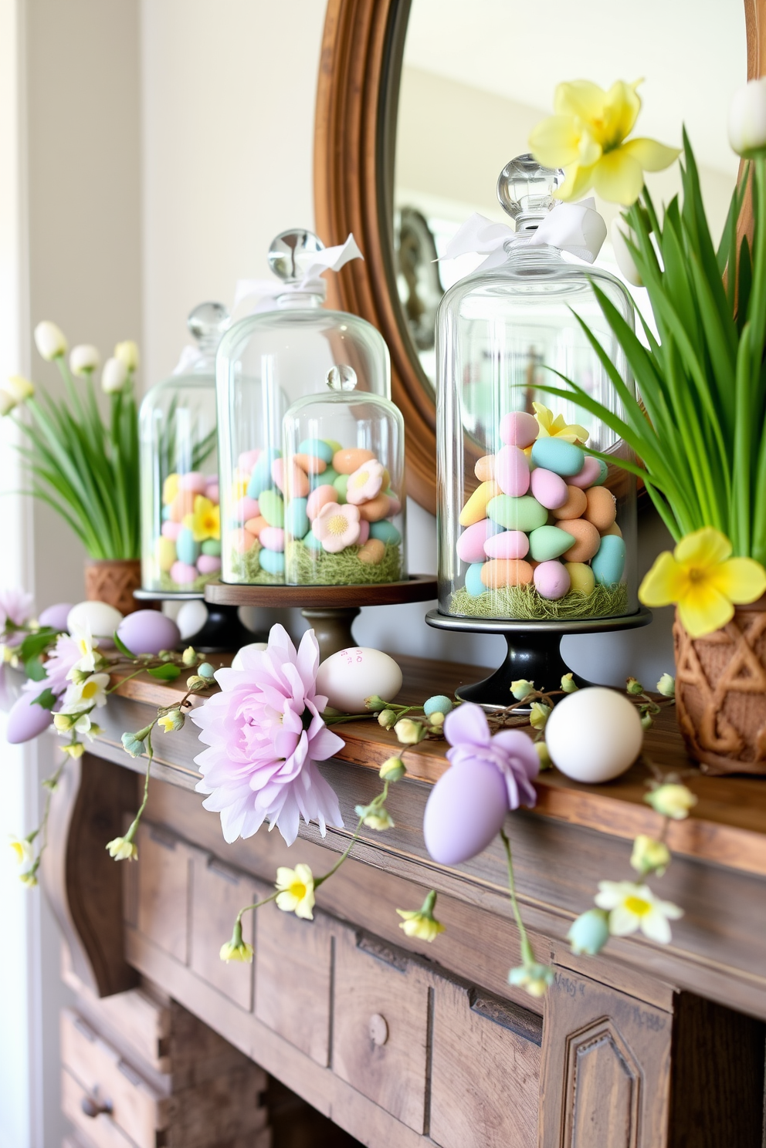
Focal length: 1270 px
<question>Depth ordering question: the purple egg at <464, 812> in front of the black pedestal stand at <527, 649> relative to the camera?</question>
<answer>yes</answer>
<question>Distance from the purple egg at <464, 812> to the black pedestal stand at <527, 649> (centimetres)? Just the number.</question>
<answer>21.6</answer>
<question>Which would the camera see as farther away: the surface at <719, 651> or the white ribbon bow at <549, 232>?</question>
<answer>white ribbon bow at <549, 232></answer>
<question>Compute the depth of the wooden cake stand at <327, 604> in camera coordinates. Report lengths in centimetres. Just the number.</question>
<answer>93.8</answer>
<question>Which has the larger distance to the camera, the surface at <520, 180> or the white ceramic egg at <594, 735>?</question>
<answer>surface at <520, 180></answer>
<question>How far away does the surface at <528, 537> sit from the point where this was shot (centimetres)? Just the number.</question>
<answer>82.0</answer>
<question>What is the depth value of the surface at <688, 403> (centimetres)? Just the number.</question>
<answer>70.1</answer>
